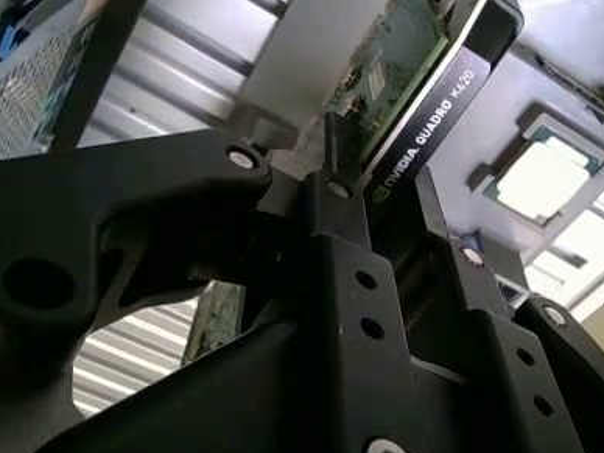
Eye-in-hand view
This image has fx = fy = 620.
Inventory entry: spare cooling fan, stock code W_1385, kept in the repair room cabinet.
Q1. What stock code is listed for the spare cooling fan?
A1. The stock code for the spare cooling fan is W_1385.

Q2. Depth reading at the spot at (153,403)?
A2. Depth: 6.7 centimeters.

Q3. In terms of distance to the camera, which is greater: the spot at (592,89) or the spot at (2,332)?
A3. Looks like the spot at (592,89).

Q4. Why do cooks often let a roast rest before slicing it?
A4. Resting lets the juices settle so that less liquid runs out when the meat is cut.

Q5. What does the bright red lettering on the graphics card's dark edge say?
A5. The lettering isn't red; it is white or silver and reads NVIDIA QUADRO K620.

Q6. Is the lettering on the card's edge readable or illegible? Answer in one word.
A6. Readable

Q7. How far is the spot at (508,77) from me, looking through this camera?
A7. Maybe 32.0 centimeters.

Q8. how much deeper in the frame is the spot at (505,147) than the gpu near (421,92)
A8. That's about 21.9 centimeters.

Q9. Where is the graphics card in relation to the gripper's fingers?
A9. Between the black fingers

